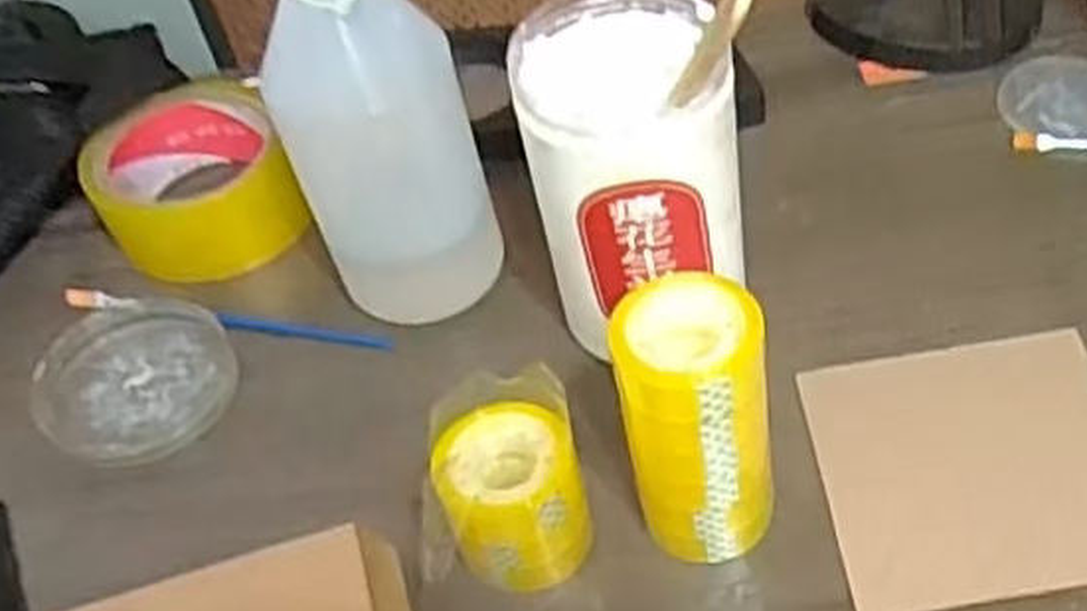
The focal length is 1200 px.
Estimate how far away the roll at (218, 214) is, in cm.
58.9
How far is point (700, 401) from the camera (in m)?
0.41
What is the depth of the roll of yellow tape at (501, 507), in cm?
45.1
